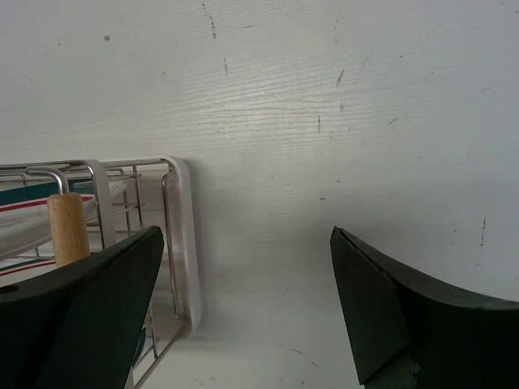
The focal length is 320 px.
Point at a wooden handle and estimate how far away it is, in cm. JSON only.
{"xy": [66, 207], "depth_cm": 14.3}
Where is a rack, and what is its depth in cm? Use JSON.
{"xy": [173, 315], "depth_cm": 32.1}
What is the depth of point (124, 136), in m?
0.328
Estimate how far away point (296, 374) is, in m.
0.331
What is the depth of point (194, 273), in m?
0.322
